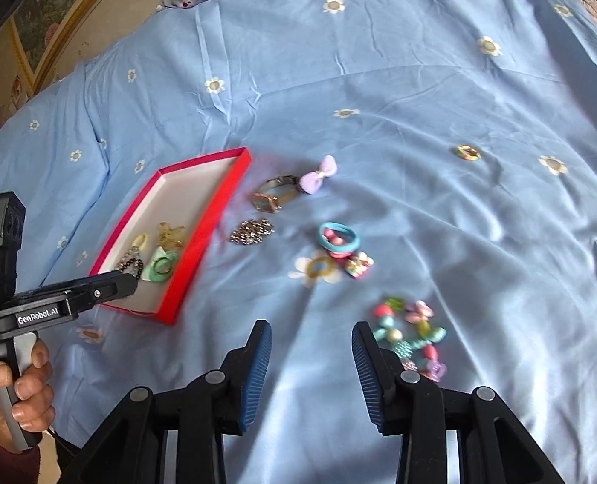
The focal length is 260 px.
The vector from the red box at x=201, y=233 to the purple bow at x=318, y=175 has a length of 14.8 centimeters.
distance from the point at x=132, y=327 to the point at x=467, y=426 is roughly 31.4 centimeters
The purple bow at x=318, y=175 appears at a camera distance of 28.1 centimeters.
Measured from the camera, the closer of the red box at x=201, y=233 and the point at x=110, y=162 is the red box at x=201, y=233.
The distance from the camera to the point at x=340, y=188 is 28.3 centimeters.
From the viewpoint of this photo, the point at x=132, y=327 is 24.6 centimeters away.
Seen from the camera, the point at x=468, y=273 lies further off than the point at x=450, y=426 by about 10.6 centimeters.
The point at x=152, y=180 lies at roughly 44.3 centimeters from the camera.
